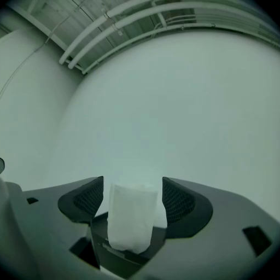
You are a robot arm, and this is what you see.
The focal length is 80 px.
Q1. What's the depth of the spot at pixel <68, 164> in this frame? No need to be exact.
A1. 38 cm

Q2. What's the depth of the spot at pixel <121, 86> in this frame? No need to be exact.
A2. 42 cm

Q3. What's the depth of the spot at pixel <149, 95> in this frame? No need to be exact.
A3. 31 cm

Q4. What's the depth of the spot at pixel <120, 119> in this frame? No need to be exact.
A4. 32 cm

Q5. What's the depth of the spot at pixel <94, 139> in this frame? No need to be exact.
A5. 35 cm

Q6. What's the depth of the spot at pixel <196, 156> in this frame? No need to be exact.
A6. 18 cm

